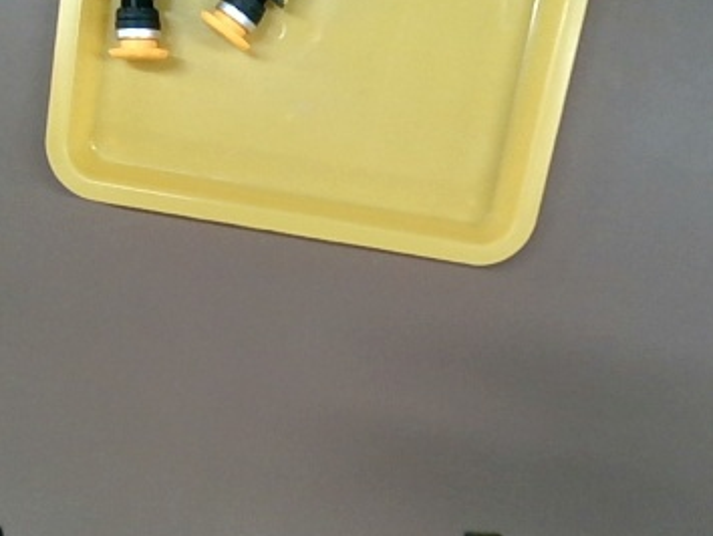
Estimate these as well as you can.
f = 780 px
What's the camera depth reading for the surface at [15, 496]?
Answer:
Estimated at 0.59 meters.
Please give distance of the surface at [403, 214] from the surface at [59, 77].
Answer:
The distance is about 0.25 meters.
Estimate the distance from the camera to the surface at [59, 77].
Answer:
About 0.50 meters from the camera.
